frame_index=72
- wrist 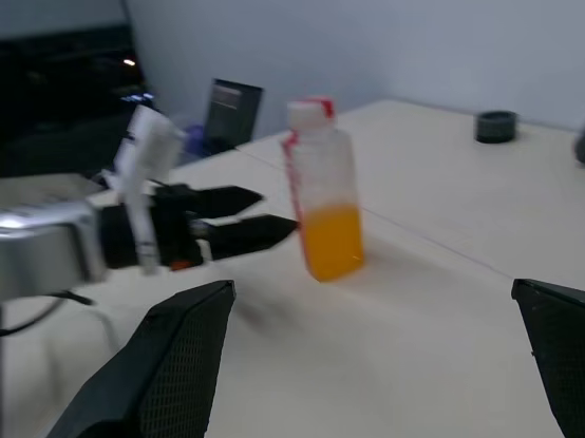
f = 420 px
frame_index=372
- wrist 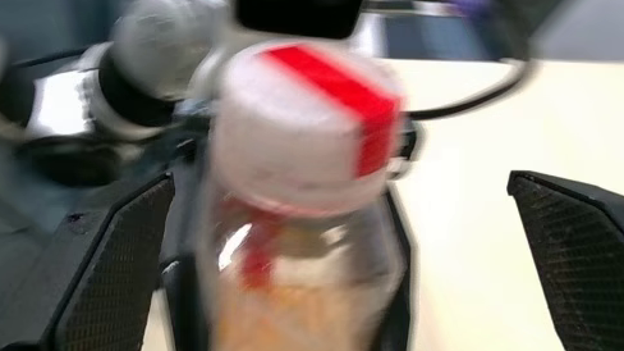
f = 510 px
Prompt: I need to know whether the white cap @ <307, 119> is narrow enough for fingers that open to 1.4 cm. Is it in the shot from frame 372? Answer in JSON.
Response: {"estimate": false}

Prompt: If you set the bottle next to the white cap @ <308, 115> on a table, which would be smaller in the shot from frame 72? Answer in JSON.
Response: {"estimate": "white cap"}

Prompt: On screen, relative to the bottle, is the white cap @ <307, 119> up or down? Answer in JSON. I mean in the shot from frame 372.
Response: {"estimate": "up"}

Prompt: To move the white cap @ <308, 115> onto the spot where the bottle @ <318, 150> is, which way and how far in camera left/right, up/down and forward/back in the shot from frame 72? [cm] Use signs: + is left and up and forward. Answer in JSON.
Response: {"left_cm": -0.7, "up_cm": -2.5, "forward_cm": 0.5}

